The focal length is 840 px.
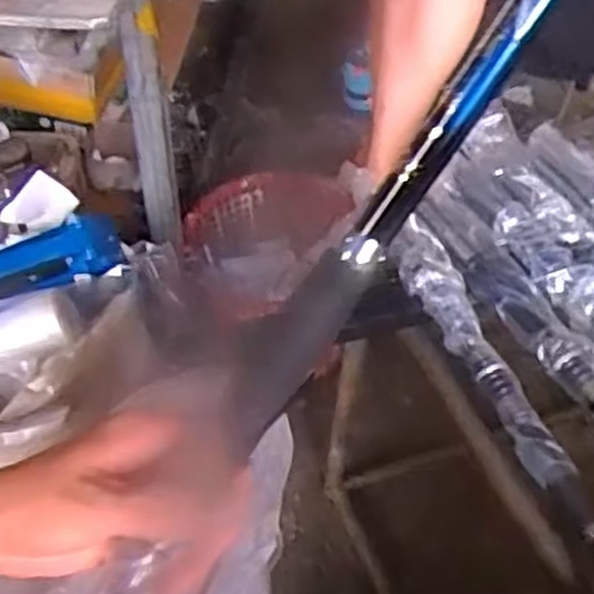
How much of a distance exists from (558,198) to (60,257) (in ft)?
1.690

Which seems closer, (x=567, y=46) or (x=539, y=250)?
(x=539, y=250)

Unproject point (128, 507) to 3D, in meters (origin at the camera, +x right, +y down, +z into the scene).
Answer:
(-0.071, 0.088, 0.348)

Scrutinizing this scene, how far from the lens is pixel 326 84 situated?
1.729 meters

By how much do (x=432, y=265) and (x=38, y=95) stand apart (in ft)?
2.987

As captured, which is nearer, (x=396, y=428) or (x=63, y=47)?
(x=63, y=47)

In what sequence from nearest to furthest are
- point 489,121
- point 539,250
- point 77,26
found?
point 77,26, point 539,250, point 489,121

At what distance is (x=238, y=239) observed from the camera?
4.480 feet

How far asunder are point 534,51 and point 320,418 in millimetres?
629

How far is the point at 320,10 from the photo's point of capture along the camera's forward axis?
1.657 meters

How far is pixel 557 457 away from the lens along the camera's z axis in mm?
676

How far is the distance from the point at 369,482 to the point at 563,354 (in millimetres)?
551

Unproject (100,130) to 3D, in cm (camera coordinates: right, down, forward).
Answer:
(-34.8, -29.6, 147.5)

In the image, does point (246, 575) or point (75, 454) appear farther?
point (246, 575)

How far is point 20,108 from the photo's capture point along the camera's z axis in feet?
4.792

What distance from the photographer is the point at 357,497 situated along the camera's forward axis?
48.75 inches

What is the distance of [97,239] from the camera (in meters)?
0.926

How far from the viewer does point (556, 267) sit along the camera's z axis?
0.807m

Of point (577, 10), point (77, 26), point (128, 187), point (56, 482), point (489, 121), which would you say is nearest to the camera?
point (56, 482)

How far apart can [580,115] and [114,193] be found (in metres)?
0.969

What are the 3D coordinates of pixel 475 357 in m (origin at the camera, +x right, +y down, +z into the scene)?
(0.153, 0.053, 0.746)

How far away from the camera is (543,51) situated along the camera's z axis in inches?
50.08

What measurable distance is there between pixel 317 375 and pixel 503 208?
53.9 cm
